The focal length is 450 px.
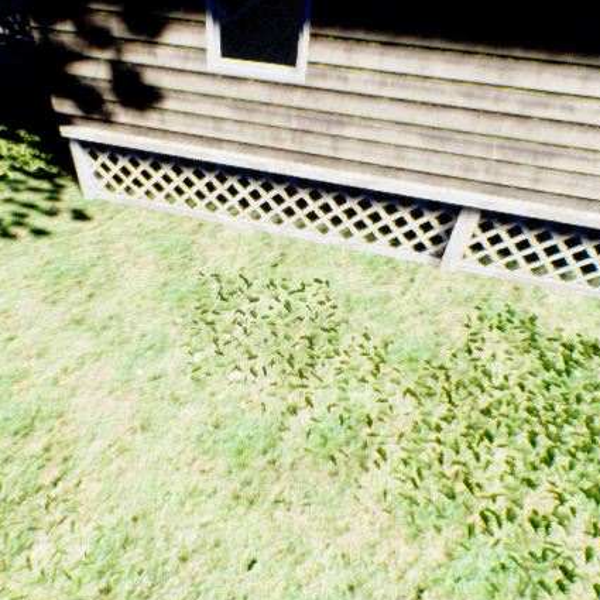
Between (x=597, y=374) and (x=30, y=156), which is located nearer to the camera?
(x=597, y=374)

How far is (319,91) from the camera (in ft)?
15.0

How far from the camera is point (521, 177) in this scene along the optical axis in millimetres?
4784

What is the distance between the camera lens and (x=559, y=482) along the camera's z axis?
12.8 feet

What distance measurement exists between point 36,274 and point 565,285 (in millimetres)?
6212

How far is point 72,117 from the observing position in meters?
5.35

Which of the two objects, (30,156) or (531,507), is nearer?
(531,507)

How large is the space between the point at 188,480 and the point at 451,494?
2051 millimetres

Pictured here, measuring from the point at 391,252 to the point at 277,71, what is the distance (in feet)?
8.32

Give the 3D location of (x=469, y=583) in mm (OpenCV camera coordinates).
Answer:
(1148, 1952, 3290)

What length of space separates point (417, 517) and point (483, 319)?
2384 mm

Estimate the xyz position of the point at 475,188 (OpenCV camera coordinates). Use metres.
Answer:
(1.83, -1.19, 4.96)

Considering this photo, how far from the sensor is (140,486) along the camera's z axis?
3468mm

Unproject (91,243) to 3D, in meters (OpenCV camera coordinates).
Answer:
(-2.67, -0.72, 5.50)

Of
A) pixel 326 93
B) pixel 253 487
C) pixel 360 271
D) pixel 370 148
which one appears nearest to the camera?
pixel 253 487

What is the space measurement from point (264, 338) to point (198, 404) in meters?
0.98

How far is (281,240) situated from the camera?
19.3ft

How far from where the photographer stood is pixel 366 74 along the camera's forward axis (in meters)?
4.39

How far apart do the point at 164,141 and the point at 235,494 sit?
404 centimetres

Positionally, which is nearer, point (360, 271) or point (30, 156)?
point (360, 271)

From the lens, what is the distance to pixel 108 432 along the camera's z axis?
12.3ft

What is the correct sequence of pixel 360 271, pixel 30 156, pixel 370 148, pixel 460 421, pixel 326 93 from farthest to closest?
pixel 30 156, pixel 360 271, pixel 370 148, pixel 326 93, pixel 460 421

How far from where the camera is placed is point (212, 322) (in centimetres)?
469
